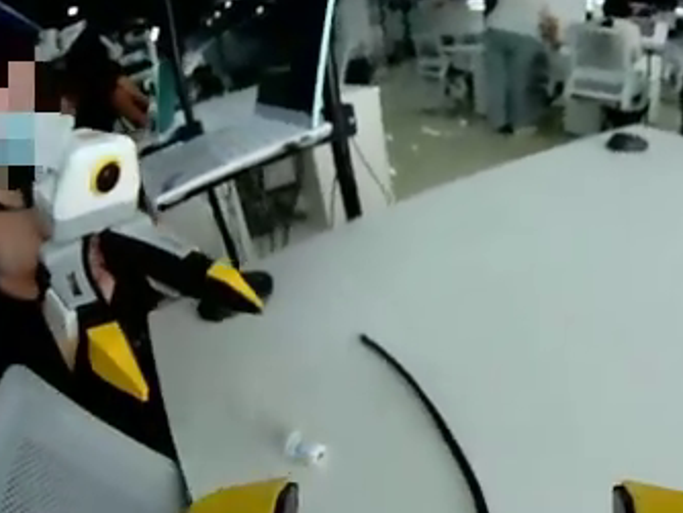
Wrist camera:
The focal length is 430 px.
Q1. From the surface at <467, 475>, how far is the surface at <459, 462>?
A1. 14 millimeters

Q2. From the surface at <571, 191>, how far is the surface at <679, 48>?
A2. 4012 millimeters

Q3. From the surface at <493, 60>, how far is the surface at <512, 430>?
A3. 3629 millimeters

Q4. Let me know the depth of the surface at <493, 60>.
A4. Roughly 3233 millimeters from the viewpoint.

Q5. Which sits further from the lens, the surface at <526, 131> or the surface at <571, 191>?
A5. My answer is the surface at <526, 131>.

